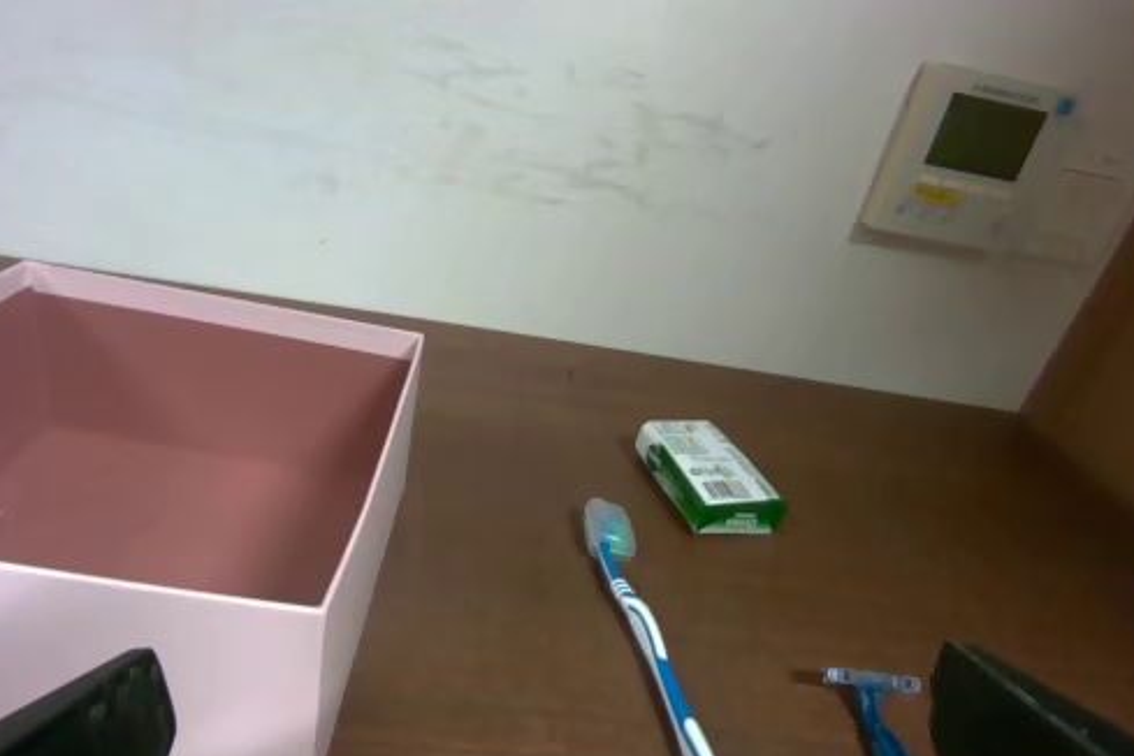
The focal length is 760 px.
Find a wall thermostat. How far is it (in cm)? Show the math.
Location: (968, 172)
Edge pixels: (947, 243), (990, 74)
Span in pixels = sqrt((990 - 947)**2 + (243 - 74)**2) = 174 px
True span ~ 12.7 cm
Distance from the camera = focal length * true span / span in pixels = 760 * 12.7 / 174 = 55.5 cm
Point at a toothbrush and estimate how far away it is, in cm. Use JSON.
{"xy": [608, 522], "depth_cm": 39.9}
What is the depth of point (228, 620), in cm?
21.1
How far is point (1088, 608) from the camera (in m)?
0.448
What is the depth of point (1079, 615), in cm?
43.8
